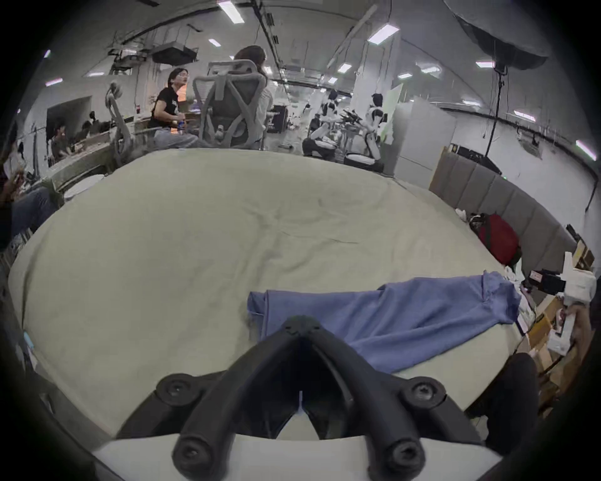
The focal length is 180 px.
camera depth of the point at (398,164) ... 2.79 metres
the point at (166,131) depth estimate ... 1.01 metres
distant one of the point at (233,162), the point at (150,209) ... the point at (233,162)
